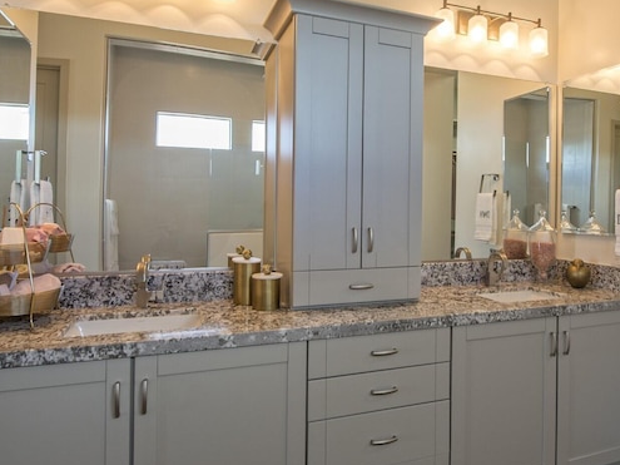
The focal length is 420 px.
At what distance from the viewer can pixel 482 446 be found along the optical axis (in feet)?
5.87

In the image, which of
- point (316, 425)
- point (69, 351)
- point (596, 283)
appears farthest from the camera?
point (596, 283)

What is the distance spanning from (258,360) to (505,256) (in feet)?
5.46

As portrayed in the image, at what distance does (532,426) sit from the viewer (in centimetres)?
188

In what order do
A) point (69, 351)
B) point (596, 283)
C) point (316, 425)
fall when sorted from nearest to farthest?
1. point (69, 351)
2. point (316, 425)
3. point (596, 283)

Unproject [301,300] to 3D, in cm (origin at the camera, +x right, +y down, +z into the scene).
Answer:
(-3, 27, 173)

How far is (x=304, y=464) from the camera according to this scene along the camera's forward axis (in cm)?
152

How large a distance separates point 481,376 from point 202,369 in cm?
114

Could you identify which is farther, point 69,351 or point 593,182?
point 593,182

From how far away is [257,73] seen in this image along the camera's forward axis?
1.96 metres

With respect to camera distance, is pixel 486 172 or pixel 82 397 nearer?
pixel 82 397

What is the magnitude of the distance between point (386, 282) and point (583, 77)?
1777mm

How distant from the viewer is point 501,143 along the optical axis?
8.13ft

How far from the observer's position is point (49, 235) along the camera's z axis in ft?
5.35

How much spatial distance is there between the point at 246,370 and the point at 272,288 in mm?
374

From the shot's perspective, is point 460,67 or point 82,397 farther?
point 460,67

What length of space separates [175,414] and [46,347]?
43cm

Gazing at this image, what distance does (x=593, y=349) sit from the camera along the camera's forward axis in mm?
1970

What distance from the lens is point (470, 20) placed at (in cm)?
234

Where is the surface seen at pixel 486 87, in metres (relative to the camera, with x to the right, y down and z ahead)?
(1.04, -0.86, 2.43)

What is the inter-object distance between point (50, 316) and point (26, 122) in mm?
778

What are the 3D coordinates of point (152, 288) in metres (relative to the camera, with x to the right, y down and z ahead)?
(-0.67, 0.24, 1.84)

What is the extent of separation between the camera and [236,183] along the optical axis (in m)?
1.97
